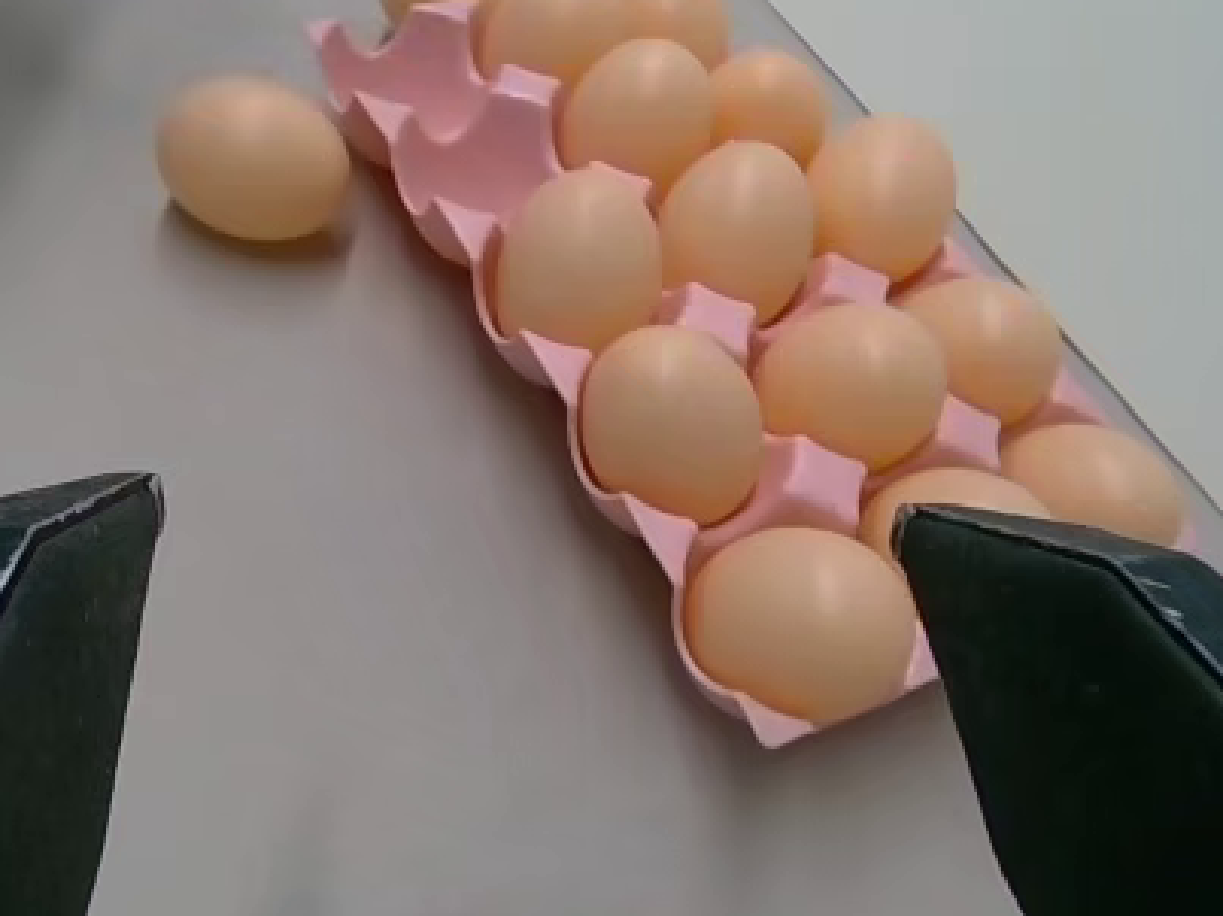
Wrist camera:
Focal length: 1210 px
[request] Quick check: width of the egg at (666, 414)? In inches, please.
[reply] 1.6in
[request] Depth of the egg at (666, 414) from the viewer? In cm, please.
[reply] 24.9cm
